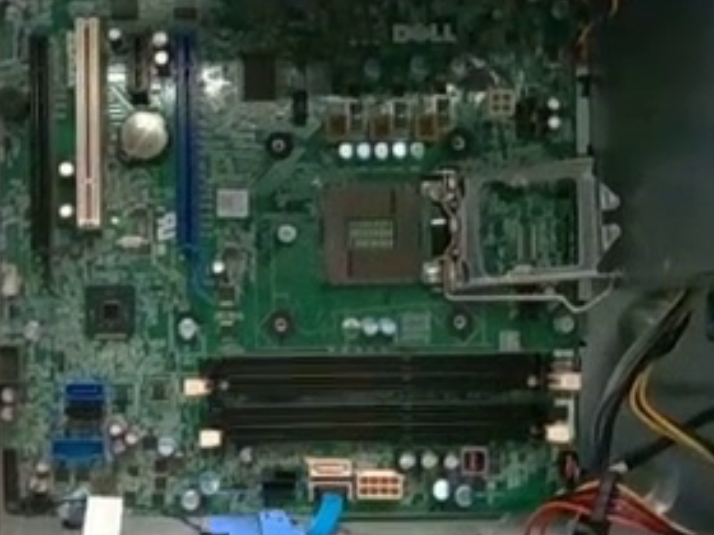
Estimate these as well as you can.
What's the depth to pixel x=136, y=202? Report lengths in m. Looks like 0.418 metres.
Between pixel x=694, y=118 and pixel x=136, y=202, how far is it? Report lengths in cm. Around 21.3 centimetres, point to point.
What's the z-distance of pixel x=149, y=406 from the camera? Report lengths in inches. Around 16.2 inches.
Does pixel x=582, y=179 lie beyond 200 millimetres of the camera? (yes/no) yes
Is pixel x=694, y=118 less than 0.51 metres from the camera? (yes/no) yes
